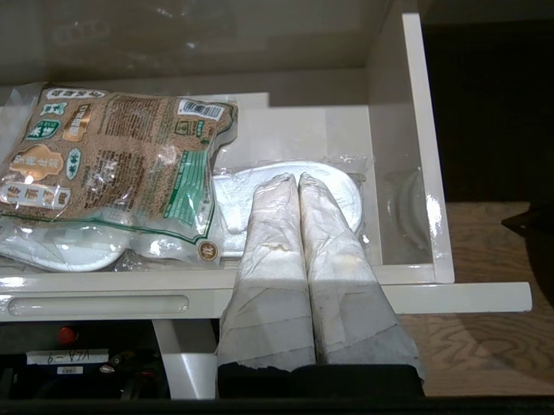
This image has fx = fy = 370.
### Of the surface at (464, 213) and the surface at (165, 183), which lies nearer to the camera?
the surface at (165, 183)

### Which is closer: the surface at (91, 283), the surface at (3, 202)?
the surface at (91, 283)

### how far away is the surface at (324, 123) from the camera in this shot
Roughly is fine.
45 cm

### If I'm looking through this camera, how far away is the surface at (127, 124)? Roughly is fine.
42 cm

